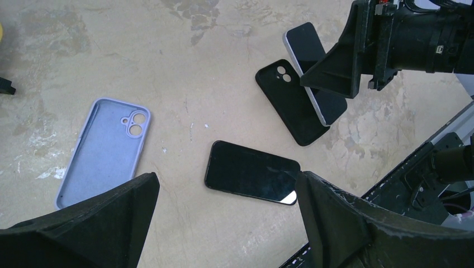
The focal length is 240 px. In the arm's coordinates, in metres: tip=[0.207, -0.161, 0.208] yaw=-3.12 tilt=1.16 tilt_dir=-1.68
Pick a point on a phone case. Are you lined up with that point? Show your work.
Phone case: pixel (103, 151)
Spot straight below the gripper: (193, 196)
Error right in the picture ≈ -0.119 m
Error up in the picture ≈ 0.055 m
Picture right, in the arm's axes = (cos(yaw), sin(yaw)) = (cos(-3.12), sin(-3.12)) = (-1.000, -0.022)
Picture up, in the arm's axes = (-sin(yaw), cos(yaw)) = (0.022, -1.000)
Move = error right × picture right + error up × picture up = -0.119 × (-1.000, -0.022) + 0.055 × (0.022, -1.000) = (0.120, -0.052) m
New position = tip + move = (0.207, -0.161) + (0.120, -0.052) = (0.327, -0.213) m
Length of the move = √(0.120² + (-0.052)²) = 0.131 m
Lined up (within 0.02 m)? 0.131 ≥ 0.02, so no
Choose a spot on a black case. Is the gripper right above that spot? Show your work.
Black case: pixel (285, 100)
Spot straight below the gripper: (193, 196)
Error right in the picture ≈ 0.146 m
Error up in the picture ≈ 0.162 m
Picture right, in the arm's axes = (cos(yaw), sin(yaw)) = (cos(-3.12), sin(-3.12)) = (-1.000, -0.022)
Picture up, in the arm's axes = (-sin(yaw), cos(yaw)) = (0.022, -1.000)
Move = error right × picture right + error up × picture up = 0.146 × (-1.000, -0.022) + 0.162 × (0.022, -1.000) = (-0.142, -0.165) m
New position = tip + move = (0.207, -0.161) + (-0.142, -0.165) = (0.065, -0.326) m
Length of the move = √((-0.142)² + (-0.165)²) = 0.218 m
Lined up (within 0.02 m)? 0.218 ≥ 0.02, so no
